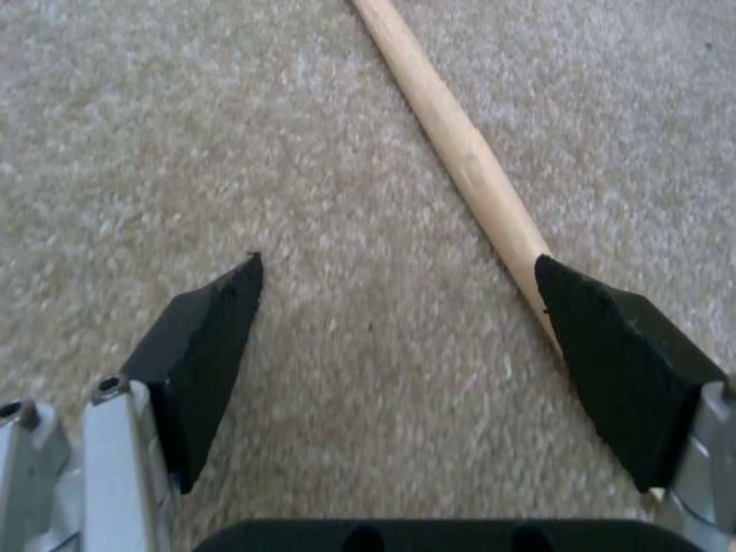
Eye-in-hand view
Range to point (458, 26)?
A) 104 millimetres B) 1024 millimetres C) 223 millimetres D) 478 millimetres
C) 223 millimetres
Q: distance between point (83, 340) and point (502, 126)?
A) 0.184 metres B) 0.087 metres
A) 0.184 metres
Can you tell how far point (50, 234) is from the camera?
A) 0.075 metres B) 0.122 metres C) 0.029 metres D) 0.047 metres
B) 0.122 metres
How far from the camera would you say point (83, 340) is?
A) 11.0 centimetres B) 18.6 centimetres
A) 11.0 centimetres
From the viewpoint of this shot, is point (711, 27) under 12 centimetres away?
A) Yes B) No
B) No
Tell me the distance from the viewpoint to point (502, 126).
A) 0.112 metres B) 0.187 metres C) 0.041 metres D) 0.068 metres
B) 0.187 metres
